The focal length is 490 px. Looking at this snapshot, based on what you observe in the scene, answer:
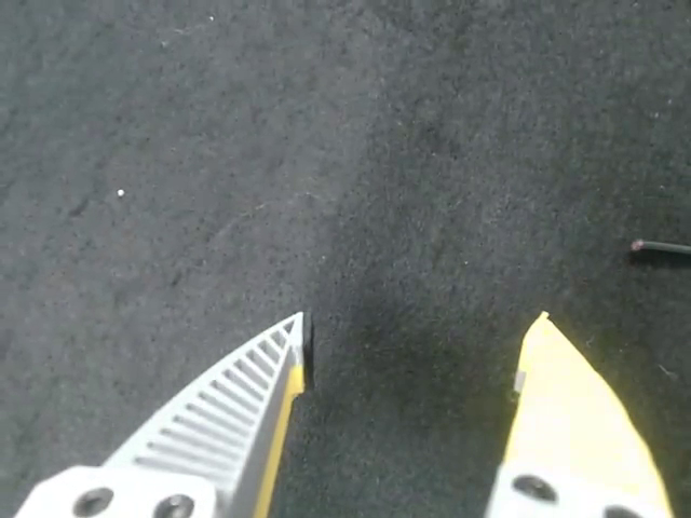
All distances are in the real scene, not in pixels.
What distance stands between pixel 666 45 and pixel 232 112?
14.2cm

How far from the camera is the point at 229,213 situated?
159 mm

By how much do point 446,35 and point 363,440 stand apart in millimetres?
133

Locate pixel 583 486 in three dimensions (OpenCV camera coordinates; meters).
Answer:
(0.036, 0.034, 0.071)

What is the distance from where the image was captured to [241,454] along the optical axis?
8.3 cm

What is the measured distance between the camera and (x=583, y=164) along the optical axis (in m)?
0.16

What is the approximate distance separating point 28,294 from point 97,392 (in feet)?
0.13

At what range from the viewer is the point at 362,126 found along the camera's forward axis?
15.9 cm

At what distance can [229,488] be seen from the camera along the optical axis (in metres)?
0.08

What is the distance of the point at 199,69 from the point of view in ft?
0.53

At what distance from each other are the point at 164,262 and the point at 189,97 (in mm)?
55

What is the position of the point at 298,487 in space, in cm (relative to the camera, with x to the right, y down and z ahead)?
(-1.1, 7.4, 15.7)

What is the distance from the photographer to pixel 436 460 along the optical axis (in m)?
0.16

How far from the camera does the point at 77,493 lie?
70 mm
